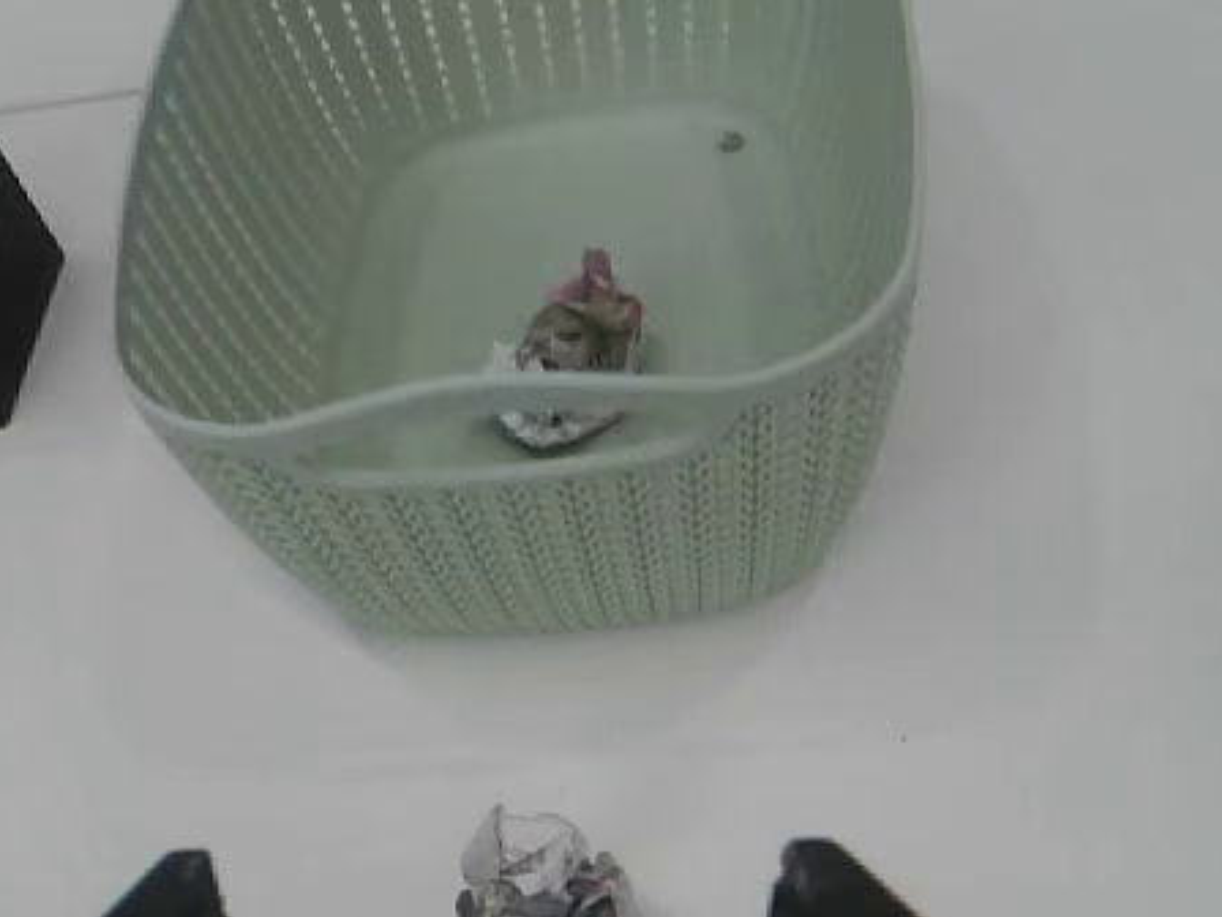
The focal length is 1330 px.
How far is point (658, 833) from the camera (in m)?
0.27
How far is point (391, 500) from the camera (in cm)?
24.2
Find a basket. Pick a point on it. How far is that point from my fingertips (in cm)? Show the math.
Where the fingertips would meet: pixel (485, 883), depth ≈ 12.1 cm
Basket: pixel (369, 178), depth ≈ 38.8 cm
Forward = object depth − fingertip depth = 38.8 − 12.1 = 26.7 cm
Right of the fingertips ≈ -3.6 cm
Down from the fingertips ≈ -14.8 cm
Straight-line distance = √(forward² + right² + down²) = √(26.7² + (-3.6)² + (-14.8)²) = 30.7 cm
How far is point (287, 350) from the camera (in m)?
0.34
